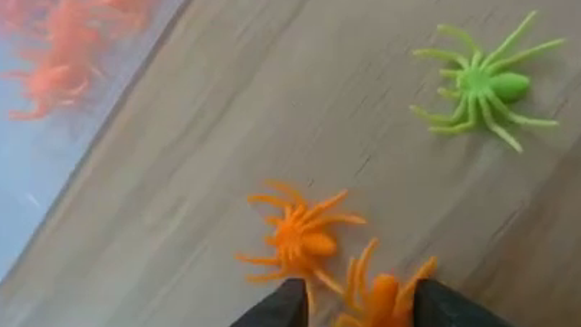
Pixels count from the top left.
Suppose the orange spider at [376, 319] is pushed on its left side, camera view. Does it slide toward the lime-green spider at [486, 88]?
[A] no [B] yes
B

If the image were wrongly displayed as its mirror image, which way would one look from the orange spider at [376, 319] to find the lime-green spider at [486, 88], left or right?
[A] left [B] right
A

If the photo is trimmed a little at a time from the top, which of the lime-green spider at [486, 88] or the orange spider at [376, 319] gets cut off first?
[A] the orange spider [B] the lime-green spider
B

